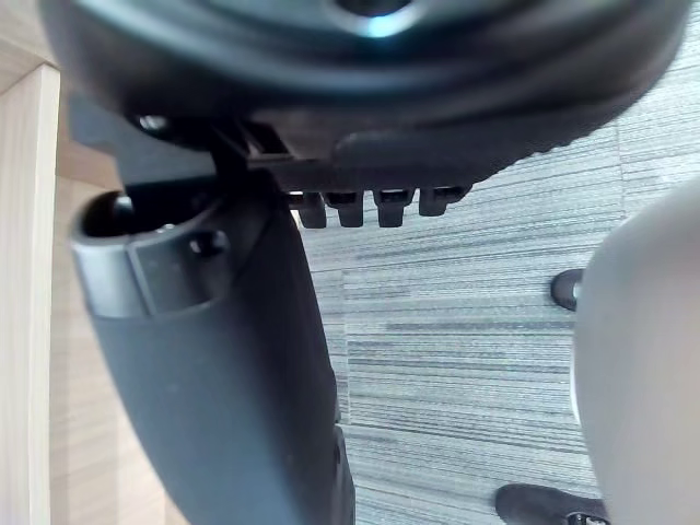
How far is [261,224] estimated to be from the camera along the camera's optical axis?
60 mm

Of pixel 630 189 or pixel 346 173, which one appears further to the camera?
pixel 630 189

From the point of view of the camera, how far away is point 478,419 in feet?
1.849

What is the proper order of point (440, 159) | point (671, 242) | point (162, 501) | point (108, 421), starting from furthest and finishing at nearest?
point (162, 501), point (108, 421), point (671, 242), point (440, 159)

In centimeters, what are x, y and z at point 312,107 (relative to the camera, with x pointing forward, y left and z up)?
(4.7, 0.7, 2.3)

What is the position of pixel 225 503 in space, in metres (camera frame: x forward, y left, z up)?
(0.063, 0.026, -0.046)

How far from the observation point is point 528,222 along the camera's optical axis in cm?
55.1

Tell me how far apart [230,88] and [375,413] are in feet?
2.219

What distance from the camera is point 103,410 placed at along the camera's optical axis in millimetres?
625

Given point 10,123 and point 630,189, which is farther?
point 630,189

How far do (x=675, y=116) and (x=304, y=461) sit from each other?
682 millimetres

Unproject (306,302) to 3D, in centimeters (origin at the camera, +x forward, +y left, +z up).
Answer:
(7.3, 1.1, -0.8)

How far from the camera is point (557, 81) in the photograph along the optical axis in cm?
4.5

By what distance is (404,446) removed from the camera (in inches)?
24.17

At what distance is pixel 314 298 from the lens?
8.0 cm

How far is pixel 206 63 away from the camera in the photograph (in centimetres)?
4.2

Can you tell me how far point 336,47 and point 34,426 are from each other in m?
0.438

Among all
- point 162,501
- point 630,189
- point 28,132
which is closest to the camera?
point 28,132

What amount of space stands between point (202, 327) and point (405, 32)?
2.05 inches

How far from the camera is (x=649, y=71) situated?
0.048 m

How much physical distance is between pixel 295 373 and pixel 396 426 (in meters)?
0.631

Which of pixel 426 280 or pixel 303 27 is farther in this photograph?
pixel 426 280

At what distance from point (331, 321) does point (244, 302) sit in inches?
25.62
